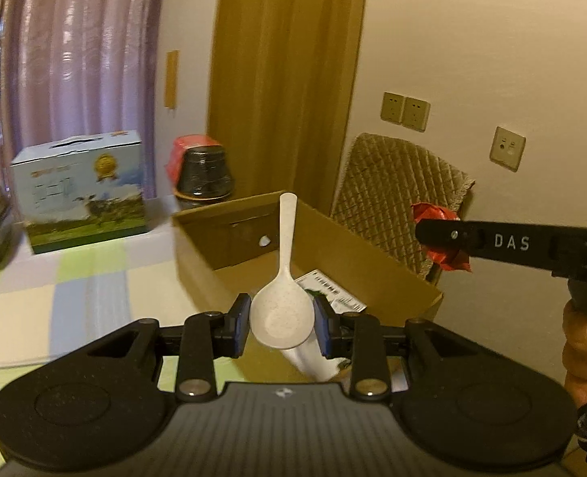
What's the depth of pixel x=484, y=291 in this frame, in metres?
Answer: About 0.706 m.
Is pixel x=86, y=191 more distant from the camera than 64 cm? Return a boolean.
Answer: False
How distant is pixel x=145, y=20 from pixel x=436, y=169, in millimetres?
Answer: About 1369 mm.
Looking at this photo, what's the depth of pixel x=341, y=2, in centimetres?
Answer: About 72.2 cm.
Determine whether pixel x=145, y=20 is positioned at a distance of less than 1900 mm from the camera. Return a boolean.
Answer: True
